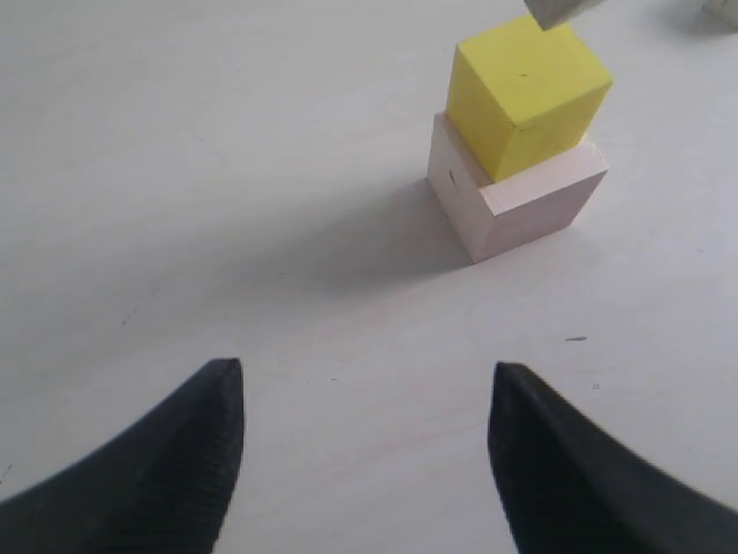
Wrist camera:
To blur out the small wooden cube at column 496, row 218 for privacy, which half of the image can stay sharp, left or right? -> left
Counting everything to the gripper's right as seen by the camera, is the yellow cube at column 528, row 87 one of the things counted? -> yes
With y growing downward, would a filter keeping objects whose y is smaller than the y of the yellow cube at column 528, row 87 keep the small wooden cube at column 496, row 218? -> no
